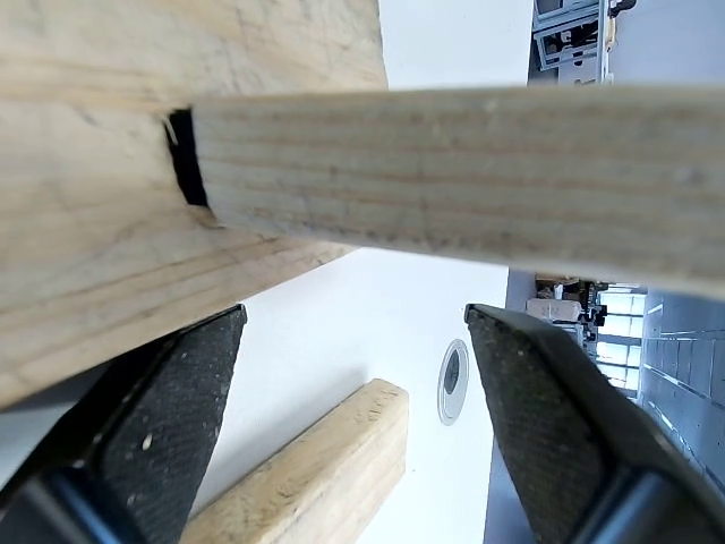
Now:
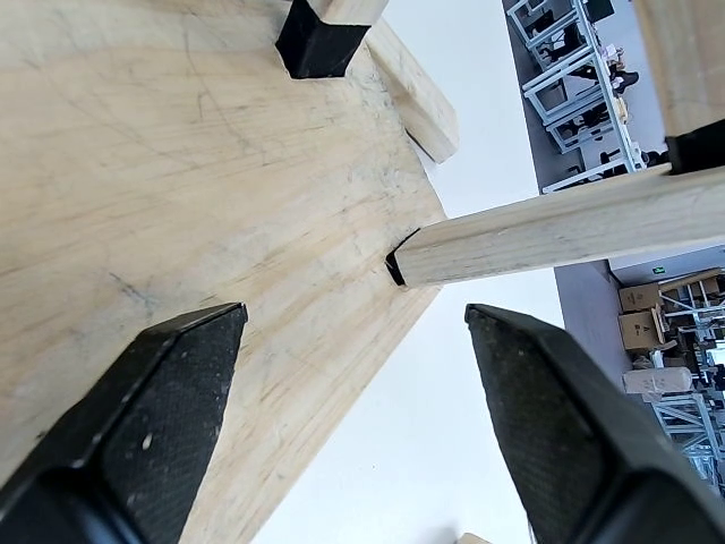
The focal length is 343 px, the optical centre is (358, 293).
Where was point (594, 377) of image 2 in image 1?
on the gripper
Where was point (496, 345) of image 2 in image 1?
on the gripper
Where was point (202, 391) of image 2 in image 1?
on the gripper
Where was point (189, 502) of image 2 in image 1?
on the gripper
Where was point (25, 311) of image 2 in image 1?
out of view
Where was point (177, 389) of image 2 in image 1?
on the gripper
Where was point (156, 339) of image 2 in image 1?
on the gripper
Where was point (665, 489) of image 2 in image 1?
on the gripper
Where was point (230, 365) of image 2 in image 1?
on the gripper
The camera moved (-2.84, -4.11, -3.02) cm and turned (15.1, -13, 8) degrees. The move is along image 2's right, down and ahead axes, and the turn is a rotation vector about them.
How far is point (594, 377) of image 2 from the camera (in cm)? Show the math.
Same point in image 1: it moves with the camera, so can't triangulate
Depth ≈ 5.8 cm
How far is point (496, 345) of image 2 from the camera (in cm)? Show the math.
Same point in image 1: it moves with the camera, so can't triangulate
Depth ≈ 8.2 cm
